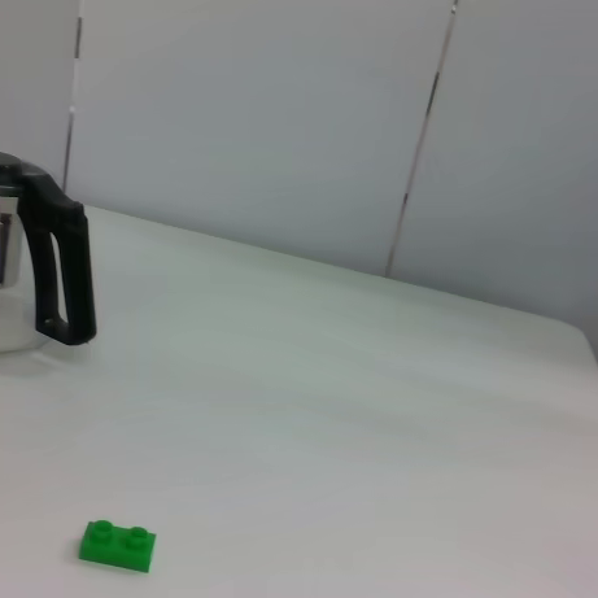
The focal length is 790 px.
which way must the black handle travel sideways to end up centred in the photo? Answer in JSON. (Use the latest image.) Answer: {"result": "right"}
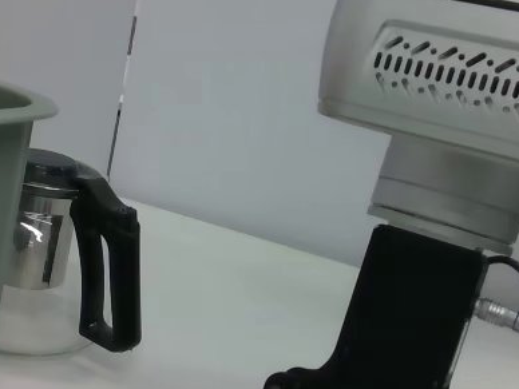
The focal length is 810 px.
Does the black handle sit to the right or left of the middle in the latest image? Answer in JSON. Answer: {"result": "left"}
